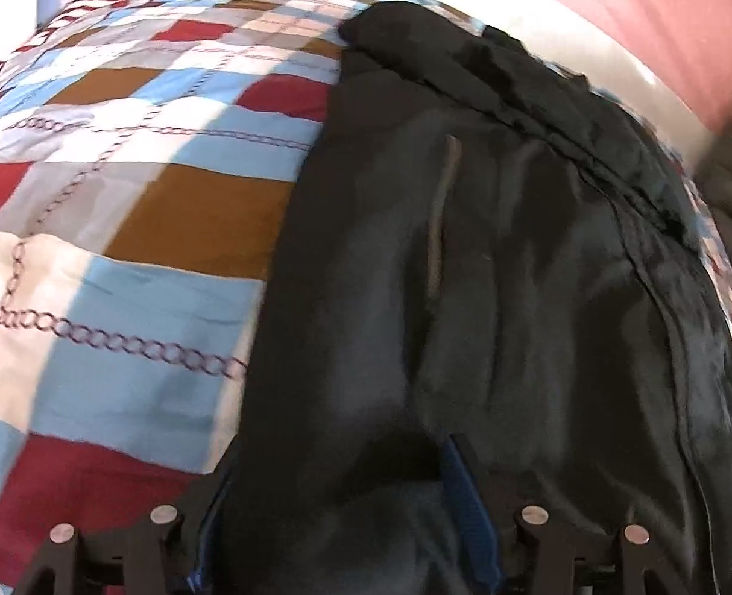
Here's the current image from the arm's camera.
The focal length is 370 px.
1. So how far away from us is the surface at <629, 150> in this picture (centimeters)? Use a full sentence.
In this image, the depth of the surface at <629, 150> is roughly 29.6 cm.
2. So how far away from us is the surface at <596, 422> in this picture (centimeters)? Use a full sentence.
In this image, the depth of the surface at <596, 422> is roughly 13.8 cm.
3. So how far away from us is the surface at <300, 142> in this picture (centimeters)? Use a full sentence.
In this image, the depth of the surface at <300, 142> is roughly 21.7 cm.
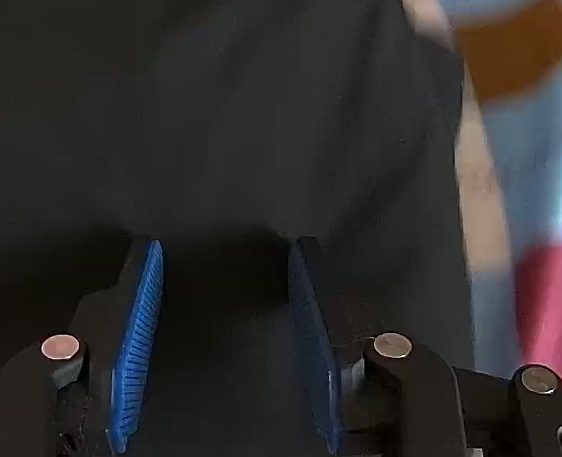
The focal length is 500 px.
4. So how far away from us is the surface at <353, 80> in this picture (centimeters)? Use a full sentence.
In this image, the depth of the surface at <353, 80> is roughly 15.7 cm.
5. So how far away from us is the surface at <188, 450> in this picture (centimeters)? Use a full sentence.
In this image, the depth of the surface at <188, 450> is roughly 13.6 cm.
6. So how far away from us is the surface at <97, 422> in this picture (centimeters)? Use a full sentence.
In this image, the depth of the surface at <97, 422> is roughly 7.1 cm.
